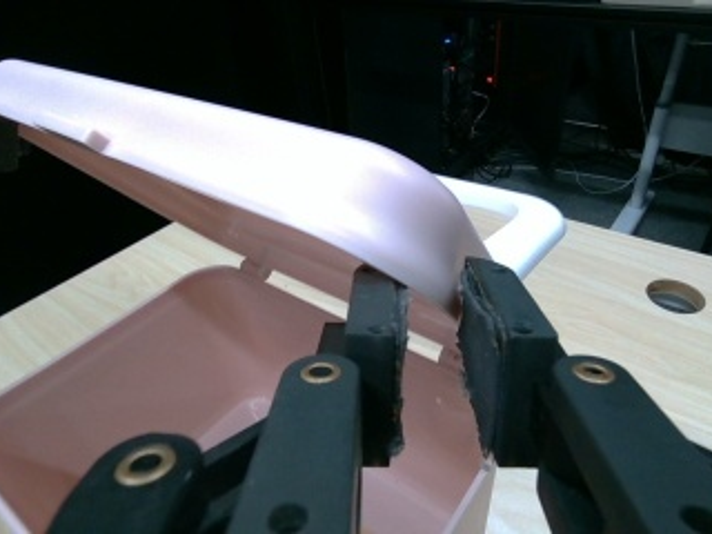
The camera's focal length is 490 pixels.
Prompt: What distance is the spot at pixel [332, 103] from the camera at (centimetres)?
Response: 163.8

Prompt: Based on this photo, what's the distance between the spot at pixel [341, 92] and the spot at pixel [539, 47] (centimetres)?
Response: 68.9

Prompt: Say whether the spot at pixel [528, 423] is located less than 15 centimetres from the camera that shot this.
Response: Yes

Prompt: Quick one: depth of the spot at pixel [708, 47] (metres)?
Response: 1.302

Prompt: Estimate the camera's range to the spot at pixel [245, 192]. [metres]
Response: 0.101

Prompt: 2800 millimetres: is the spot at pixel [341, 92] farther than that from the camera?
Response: No

